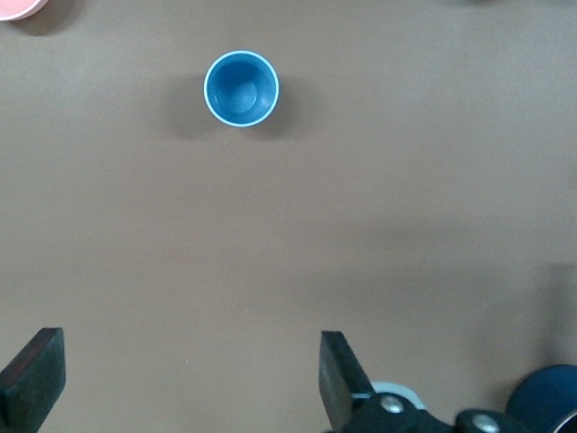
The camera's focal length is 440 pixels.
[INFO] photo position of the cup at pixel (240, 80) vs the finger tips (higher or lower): Higher
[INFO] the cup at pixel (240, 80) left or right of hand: Right
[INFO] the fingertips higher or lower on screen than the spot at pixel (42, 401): Higher
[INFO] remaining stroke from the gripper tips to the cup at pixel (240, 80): 40.5 centimetres
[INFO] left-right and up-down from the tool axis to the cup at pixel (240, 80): Right 3.4 centimetres and up 14.3 centimetres
